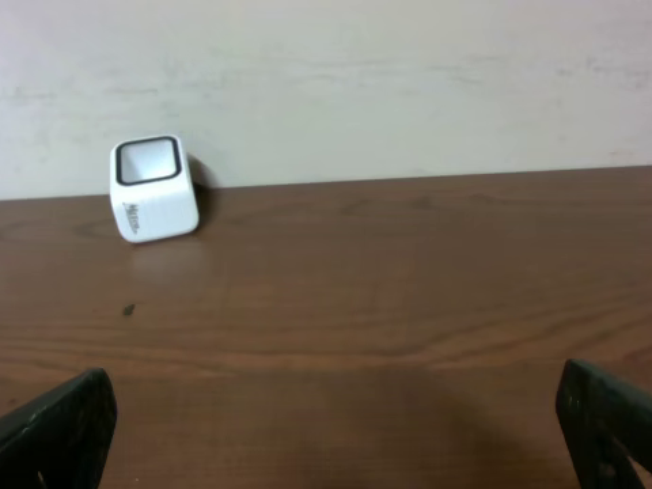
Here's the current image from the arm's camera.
left or right for the small white scanner
Answer:
left
Tell me the distance from the camera to the small white scanner.
Answer:
approx. 47.7 cm
